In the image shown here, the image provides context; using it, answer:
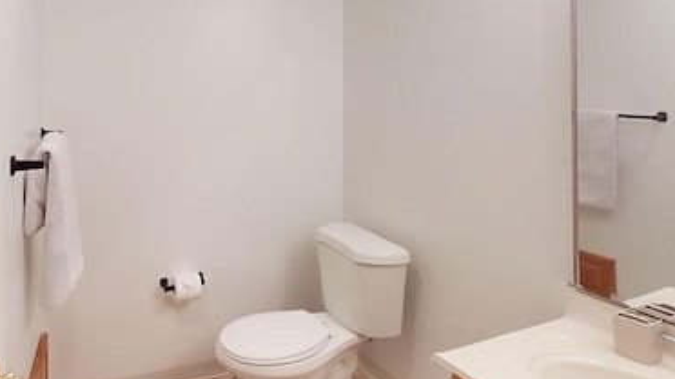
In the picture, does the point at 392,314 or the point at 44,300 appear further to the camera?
the point at 392,314

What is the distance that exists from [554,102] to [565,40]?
174 mm

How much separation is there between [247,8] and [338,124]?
73 centimetres

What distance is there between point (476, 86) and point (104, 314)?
5.81ft

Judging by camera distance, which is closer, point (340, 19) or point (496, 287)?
point (496, 287)

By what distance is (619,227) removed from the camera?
56.3 inches

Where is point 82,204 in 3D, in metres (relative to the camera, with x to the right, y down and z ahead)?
(-1.10, 0.06, 1.92)

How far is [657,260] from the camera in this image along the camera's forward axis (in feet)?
4.44

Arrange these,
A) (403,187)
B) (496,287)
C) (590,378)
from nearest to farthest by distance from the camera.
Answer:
(590,378)
(496,287)
(403,187)

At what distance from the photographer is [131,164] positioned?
201 cm

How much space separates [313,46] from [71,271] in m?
1.63

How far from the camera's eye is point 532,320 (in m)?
1.68

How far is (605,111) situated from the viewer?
4.76 ft

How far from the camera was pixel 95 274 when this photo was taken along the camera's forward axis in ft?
6.42

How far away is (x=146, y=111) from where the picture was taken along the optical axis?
6.68ft

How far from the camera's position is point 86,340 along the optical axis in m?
1.95

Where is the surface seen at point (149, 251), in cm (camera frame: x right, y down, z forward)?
(-86, 28, 208)

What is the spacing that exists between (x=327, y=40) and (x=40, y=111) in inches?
55.6

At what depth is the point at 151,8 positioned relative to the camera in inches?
80.1

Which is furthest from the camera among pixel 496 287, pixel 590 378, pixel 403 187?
pixel 403 187

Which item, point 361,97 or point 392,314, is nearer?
point 392,314

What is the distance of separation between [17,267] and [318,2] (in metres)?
1.91

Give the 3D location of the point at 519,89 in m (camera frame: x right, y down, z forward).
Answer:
(0.56, -0.32, 1.70)
